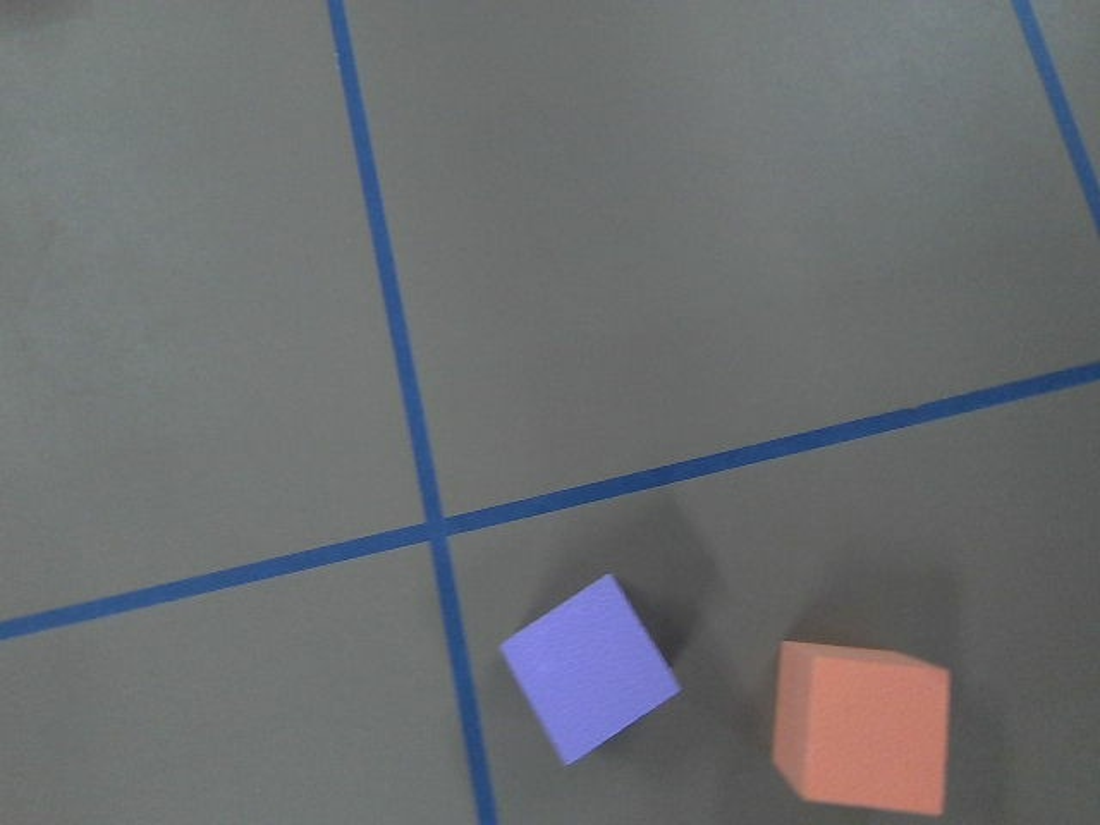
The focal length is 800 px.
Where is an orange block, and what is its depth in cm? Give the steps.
Location: (861, 714)
Edge pixels: (776, 720), (947, 735)
Apparent size = sqrt((947 - 776)^2 + (735 - 720)^2) = 172 px
Real size: about 8.1 cm
Distance = focal length * real size / apparent size = 800 * 8.1 / 172 = 37.7 cm
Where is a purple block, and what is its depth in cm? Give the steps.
Location: (586, 662)
Edge pixels: (550, 611), (625, 726)
Apparent size = sqrt((625 - 550)^2 + (726 - 611)^2) = 137 px
Real size: about 6.1 cm
Distance = focal length * real size / apparent size = 800 * 6.1 / 137 = 35.6 cm
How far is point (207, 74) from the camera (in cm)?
47.9
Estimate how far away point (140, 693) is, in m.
0.426
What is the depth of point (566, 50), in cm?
47.5
